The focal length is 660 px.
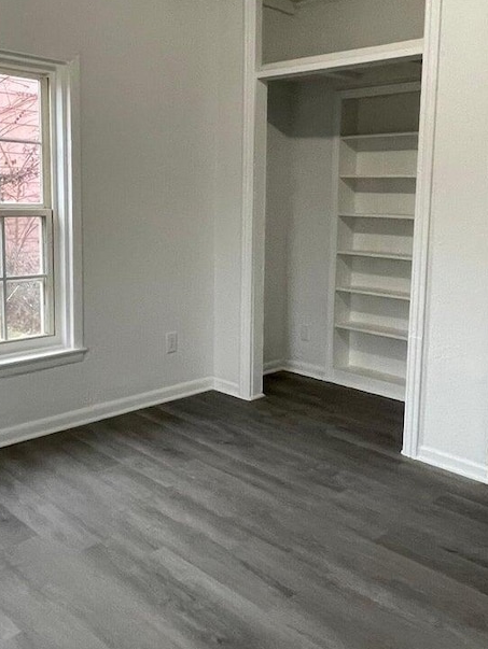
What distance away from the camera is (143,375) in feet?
13.6

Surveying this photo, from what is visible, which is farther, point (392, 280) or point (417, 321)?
point (392, 280)

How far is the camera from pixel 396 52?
10.6 feet

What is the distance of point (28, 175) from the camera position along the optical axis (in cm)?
351

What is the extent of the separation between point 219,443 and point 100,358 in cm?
88

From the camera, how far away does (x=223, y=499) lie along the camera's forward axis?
298 cm

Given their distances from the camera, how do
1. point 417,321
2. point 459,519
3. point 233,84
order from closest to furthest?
1. point 459,519
2. point 417,321
3. point 233,84

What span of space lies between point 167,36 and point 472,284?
7.61 feet

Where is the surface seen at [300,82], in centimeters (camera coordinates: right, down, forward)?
(41, -177, 471)

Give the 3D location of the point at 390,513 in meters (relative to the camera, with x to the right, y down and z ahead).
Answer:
(0.63, 0.82, 2.88)

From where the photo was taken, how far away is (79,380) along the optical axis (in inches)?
150

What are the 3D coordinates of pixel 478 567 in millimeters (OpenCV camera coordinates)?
(878, 907, 2492)

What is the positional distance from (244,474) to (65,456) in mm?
929

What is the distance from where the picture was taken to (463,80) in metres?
3.03

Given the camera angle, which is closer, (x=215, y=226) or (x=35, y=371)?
(x=35, y=371)

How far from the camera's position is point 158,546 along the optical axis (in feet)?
8.56

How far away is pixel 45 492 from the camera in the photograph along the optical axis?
304 cm

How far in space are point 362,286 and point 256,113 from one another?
1438 millimetres

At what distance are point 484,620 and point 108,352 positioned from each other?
98.0 inches

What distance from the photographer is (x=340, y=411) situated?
4167 millimetres

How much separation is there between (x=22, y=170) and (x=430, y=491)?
262 centimetres

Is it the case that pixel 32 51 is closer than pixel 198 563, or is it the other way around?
pixel 198 563

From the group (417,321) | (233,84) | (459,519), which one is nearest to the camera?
(459,519)
